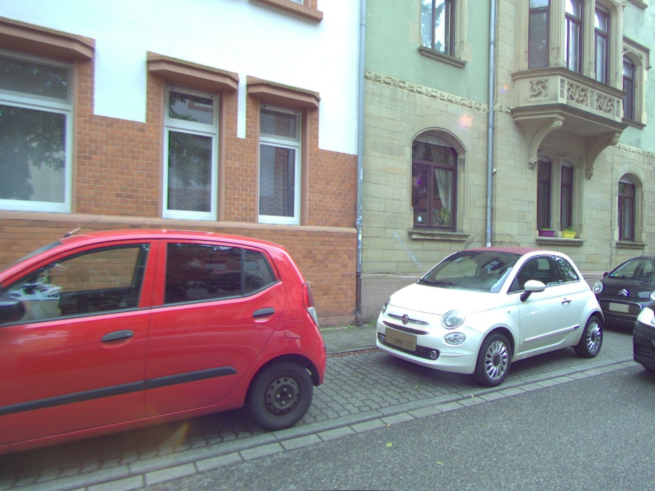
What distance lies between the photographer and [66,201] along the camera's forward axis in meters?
5.48

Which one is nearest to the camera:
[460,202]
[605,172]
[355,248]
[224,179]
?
[224,179]

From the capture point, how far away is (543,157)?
1026 centimetres

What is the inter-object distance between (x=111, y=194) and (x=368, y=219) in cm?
419

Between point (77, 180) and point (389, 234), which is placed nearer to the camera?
point (77, 180)

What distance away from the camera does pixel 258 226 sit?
651cm

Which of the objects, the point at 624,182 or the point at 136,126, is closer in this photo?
the point at 136,126

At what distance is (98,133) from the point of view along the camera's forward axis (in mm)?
5605

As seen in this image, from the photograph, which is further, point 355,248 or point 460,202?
point 460,202

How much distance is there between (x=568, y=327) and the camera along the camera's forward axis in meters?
5.16

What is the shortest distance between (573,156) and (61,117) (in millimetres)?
11216

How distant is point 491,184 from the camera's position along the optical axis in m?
8.96

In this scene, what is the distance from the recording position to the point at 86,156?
5.53 m

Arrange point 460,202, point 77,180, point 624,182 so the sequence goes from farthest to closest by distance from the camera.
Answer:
point 624,182
point 460,202
point 77,180

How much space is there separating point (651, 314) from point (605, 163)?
26.4 feet

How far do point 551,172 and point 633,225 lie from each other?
485 cm

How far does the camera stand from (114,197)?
18.6 feet

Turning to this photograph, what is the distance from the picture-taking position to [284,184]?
29.8ft

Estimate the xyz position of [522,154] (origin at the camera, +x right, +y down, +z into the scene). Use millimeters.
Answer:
(4697, -2102, 9425)

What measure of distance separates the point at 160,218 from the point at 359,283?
3.50 m

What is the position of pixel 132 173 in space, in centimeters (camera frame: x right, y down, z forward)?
(-270, -96, 579)

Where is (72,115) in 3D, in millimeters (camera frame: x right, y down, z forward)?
(-3336, -1640, 5526)

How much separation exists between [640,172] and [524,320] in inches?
447
